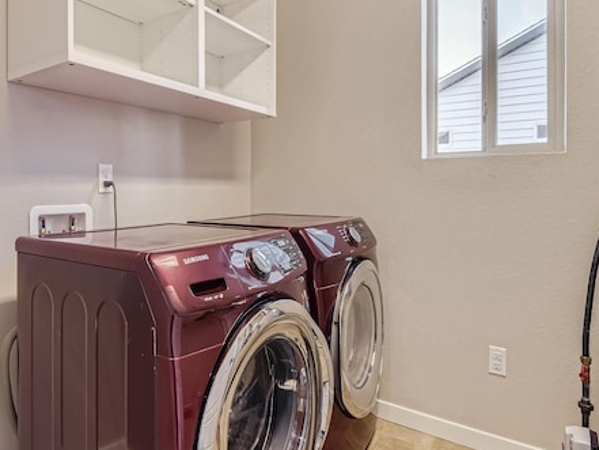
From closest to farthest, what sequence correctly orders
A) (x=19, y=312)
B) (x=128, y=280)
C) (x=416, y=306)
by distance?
(x=128, y=280) → (x=19, y=312) → (x=416, y=306)

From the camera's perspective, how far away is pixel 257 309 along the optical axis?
109cm

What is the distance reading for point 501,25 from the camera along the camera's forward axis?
2061mm

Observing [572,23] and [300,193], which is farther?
[300,193]

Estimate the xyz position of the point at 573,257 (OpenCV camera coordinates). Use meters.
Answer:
(1.08, 0.12, 1.85)

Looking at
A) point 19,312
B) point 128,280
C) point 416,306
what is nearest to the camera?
point 128,280

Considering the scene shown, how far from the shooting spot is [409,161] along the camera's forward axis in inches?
83.7

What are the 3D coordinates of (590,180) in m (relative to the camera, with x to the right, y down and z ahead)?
(1.12, -0.18, 1.79)

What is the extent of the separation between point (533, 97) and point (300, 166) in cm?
115

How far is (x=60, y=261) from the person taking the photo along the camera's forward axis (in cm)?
108

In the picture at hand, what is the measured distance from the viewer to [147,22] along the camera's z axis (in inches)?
66.8

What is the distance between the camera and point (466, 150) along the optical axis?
2.14 metres

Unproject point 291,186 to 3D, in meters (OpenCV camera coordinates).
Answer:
(-0.06, -0.23, 2.47)

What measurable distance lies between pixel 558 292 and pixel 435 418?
2.67 ft

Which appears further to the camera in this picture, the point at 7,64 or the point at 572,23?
the point at 572,23

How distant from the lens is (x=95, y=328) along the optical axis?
100 cm

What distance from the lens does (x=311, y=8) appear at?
2.33 metres

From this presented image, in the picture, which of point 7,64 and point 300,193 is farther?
point 300,193

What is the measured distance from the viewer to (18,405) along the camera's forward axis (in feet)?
4.18

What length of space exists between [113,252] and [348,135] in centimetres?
158

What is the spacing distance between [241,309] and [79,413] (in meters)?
0.52

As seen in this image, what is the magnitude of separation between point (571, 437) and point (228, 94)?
199 cm

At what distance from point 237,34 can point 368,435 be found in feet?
6.29
